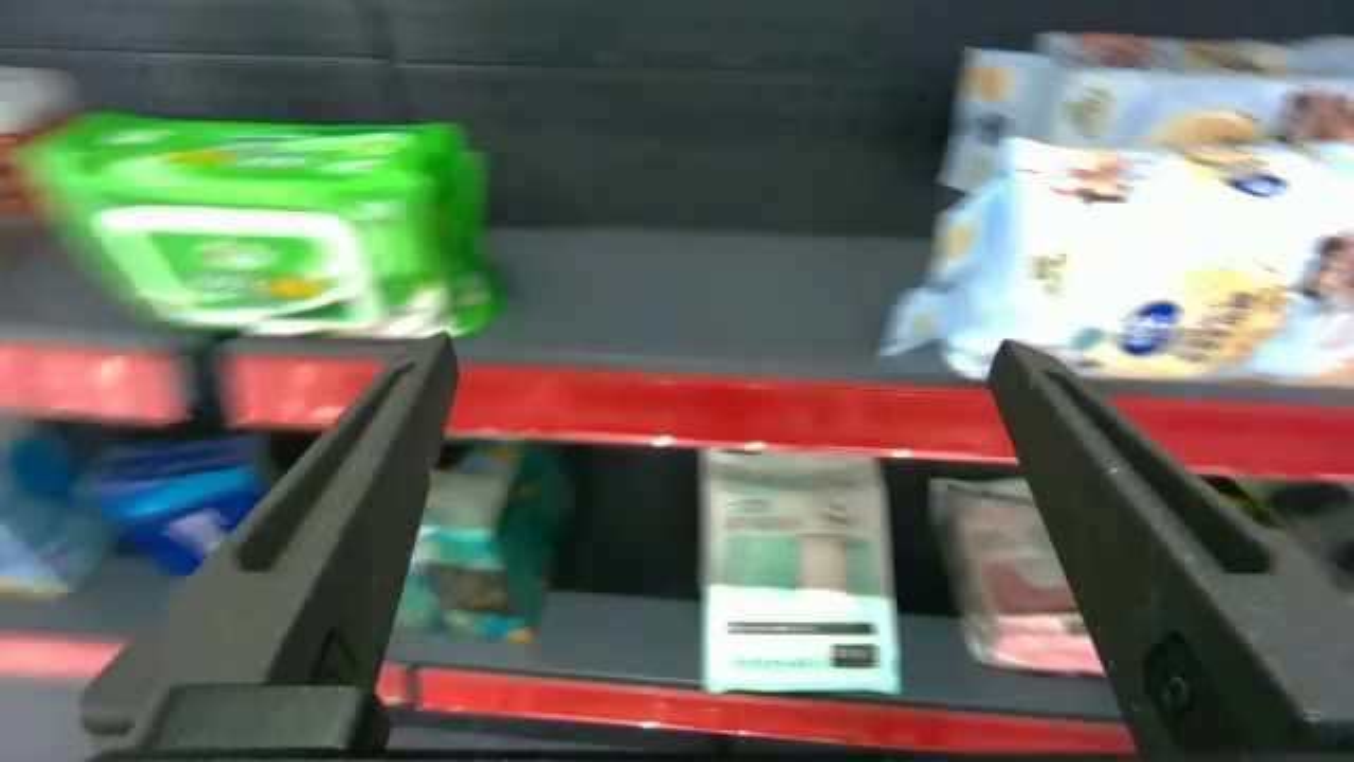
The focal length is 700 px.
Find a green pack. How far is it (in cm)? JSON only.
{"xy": [278, 202], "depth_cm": 32.5}
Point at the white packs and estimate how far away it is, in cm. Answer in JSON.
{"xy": [1154, 233], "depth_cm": 28.9}
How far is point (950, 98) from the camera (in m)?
0.548
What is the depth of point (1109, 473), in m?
0.094
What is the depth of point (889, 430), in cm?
36.8
